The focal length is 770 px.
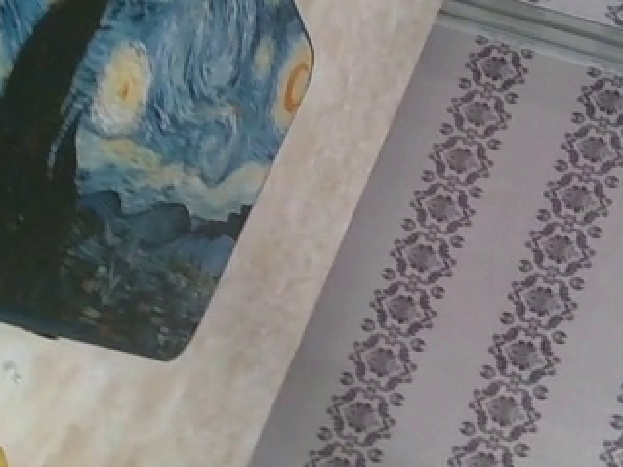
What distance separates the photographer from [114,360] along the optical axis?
15.77 inches

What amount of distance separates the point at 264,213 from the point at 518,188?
396 mm

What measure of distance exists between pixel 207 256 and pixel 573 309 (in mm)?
604

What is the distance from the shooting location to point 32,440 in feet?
1.159

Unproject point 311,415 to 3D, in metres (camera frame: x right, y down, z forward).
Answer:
(0.001, 0.187, 0.800)

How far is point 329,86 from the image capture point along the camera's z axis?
0.569m

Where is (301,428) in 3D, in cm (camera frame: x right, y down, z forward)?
(-0.9, 20.0, 79.7)

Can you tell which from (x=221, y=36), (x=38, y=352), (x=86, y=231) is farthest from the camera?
(x=38, y=352)

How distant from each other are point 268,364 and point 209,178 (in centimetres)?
44.3

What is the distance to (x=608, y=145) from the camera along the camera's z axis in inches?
32.54

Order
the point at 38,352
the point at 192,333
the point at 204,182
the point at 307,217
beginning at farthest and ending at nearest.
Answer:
the point at 307,217, the point at 38,352, the point at 192,333, the point at 204,182

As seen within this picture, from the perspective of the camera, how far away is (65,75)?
0.166 metres

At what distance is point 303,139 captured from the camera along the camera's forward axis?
55.7cm

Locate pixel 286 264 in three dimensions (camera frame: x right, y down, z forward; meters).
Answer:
(-0.020, 0.025, 0.619)

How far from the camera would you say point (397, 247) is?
0.836 meters

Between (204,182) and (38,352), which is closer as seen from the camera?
(204,182)

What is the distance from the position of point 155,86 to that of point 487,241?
0.665 meters

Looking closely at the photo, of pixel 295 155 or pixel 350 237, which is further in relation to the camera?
pixel 350 237

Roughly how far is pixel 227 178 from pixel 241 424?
0.436m

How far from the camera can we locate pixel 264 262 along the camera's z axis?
0.569m

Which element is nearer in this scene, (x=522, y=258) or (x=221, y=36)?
(x=221, y=36)

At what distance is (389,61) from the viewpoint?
0.702m

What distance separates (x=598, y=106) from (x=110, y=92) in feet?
2.497
